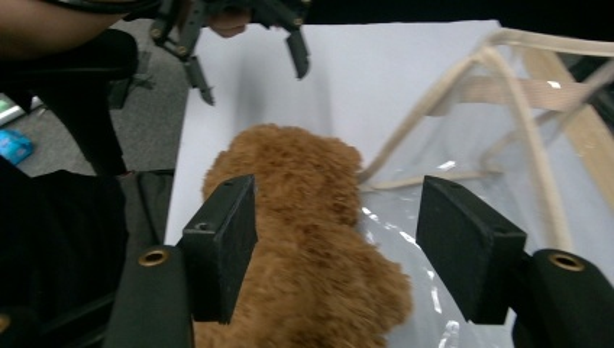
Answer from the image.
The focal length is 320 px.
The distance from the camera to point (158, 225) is 0.439 m.
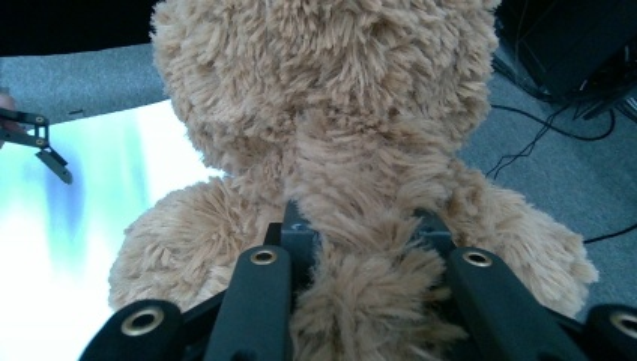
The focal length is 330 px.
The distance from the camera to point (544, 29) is 1.323 m.
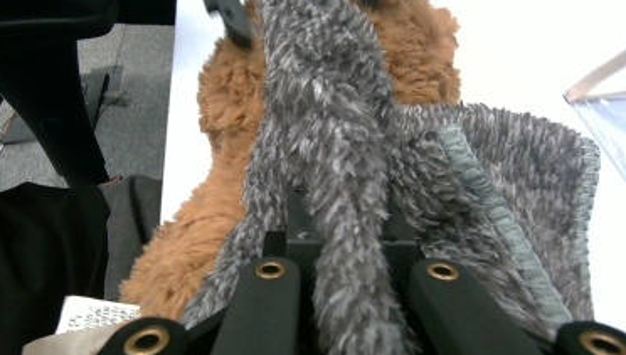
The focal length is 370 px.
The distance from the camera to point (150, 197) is 0.375 m.
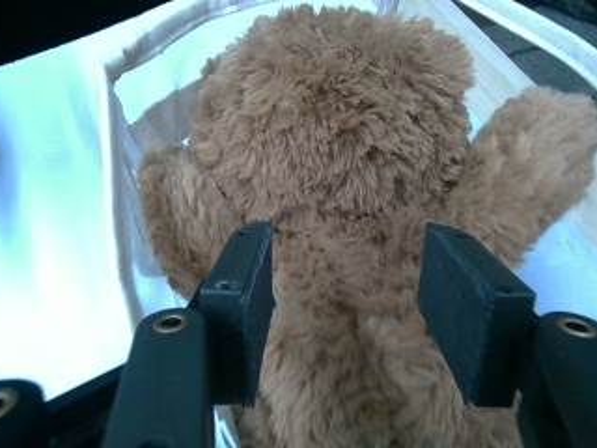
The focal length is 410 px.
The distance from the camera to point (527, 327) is 0.070 m.
